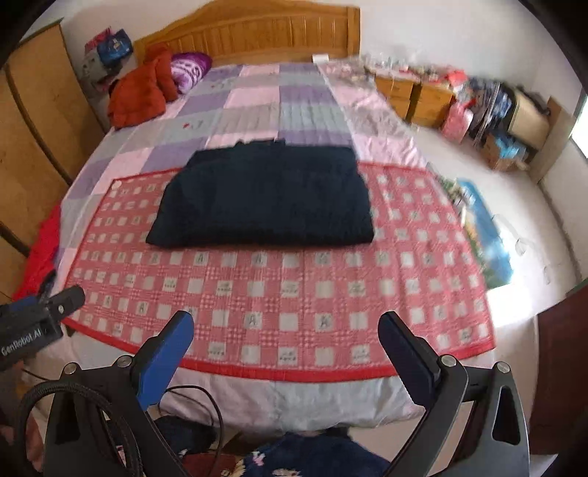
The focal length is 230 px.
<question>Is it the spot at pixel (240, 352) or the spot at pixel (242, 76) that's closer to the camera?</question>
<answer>spot at pixel (240, 352)</answer>
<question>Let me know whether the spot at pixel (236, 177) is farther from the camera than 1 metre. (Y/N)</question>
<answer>N</answer>
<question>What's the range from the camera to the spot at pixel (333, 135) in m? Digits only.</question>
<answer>0.872</answer>
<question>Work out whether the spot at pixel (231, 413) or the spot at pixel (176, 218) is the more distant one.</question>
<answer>spot at pixel (176, 218)</answer>
